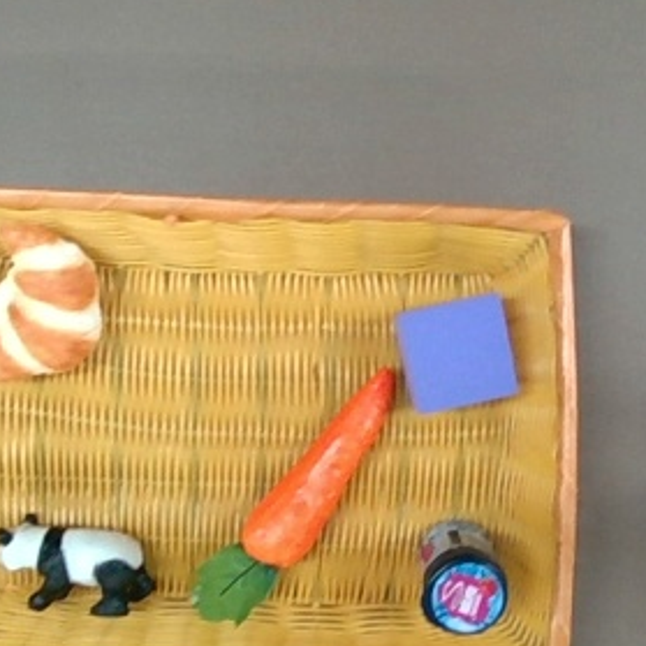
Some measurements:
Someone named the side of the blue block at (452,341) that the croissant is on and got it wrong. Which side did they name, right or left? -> right
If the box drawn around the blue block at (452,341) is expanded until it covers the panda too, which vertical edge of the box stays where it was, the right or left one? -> right
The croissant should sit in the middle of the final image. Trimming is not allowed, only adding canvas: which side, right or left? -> left
